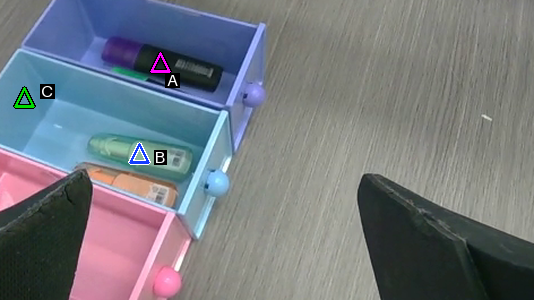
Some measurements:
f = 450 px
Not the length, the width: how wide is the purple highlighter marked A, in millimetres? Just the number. 24
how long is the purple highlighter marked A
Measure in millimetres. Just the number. 107
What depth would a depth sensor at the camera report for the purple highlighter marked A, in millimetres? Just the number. 380
